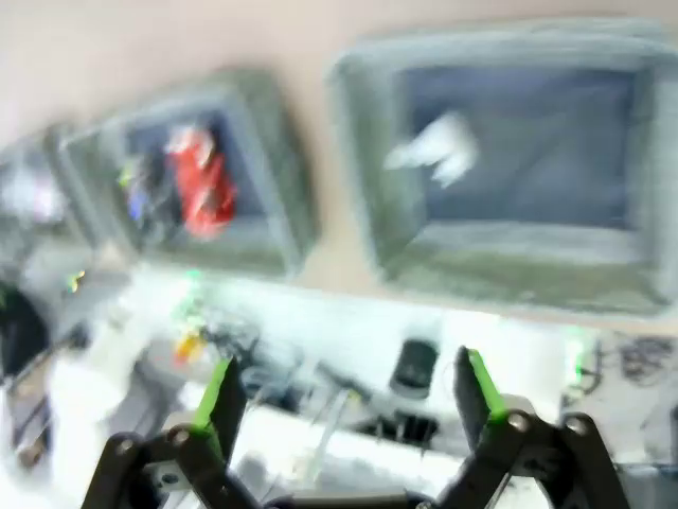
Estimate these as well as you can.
Any idea how far the white paper wad at (436, 148) is from pixel (475, 34) in cm?
12.2 cm.

Looking at this photo, what's the depth of the white paper wad at (436, 148) in cm?
31.5 cm.

What's the depth of pixel (477, 428) in this frame in cm?
10.5 cm.

Find the distance between pixel (267, 336) and the camera. Give it in cm.
91.1 cm.

